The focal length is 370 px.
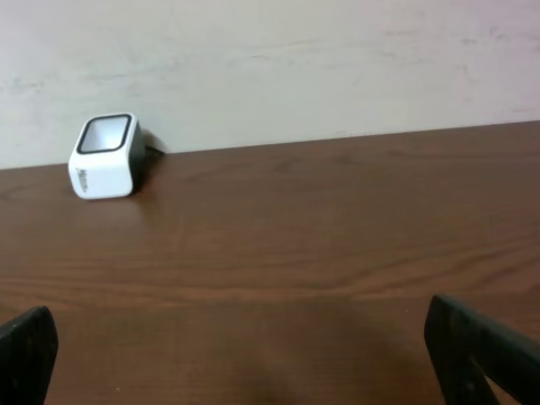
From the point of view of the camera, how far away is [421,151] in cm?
52.6

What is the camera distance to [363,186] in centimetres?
46.3

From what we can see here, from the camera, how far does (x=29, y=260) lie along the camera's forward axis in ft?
1.280

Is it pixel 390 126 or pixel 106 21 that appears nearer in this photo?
pixel 106 21

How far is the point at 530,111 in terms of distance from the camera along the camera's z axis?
0.564m

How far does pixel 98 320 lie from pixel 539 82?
0.635 metres

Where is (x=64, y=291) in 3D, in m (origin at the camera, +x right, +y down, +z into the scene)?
(-0.205, 0.090, 0.345)

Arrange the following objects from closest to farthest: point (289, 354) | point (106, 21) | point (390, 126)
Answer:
point (289, 354)
point (106, 21)
point (390, 126)

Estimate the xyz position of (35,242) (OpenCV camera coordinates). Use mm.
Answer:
(-287, 49, 419)

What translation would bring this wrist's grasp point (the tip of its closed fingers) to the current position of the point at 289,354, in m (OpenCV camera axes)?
(0.024, 0.079, 0.180)

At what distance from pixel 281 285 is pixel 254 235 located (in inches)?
3.13

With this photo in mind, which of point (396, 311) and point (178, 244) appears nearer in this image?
point (396, 311)

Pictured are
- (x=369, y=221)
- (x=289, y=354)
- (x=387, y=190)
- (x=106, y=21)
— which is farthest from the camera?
(x=106, y=21)

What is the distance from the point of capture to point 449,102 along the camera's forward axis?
556mm

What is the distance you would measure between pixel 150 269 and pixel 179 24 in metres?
0.343

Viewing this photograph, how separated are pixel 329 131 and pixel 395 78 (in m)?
0.117

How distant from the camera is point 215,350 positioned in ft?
0.923

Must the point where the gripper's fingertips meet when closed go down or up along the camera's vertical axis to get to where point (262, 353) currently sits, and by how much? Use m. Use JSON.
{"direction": "down", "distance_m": 0.080}

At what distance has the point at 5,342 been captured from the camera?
7.0 centimetres

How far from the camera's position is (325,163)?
0.520 meters

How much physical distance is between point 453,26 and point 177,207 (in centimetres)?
43.4

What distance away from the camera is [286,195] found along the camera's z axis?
461mm

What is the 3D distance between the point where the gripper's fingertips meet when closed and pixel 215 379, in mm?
193

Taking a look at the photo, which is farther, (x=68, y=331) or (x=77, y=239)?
(x=77, y=239)

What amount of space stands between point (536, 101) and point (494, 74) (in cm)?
7.8

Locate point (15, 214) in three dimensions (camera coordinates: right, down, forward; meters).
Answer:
(-0.357, 0.017, 0.476)

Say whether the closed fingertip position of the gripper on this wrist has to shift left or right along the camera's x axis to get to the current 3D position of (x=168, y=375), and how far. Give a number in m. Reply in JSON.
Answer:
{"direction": "left", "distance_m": 0.066}
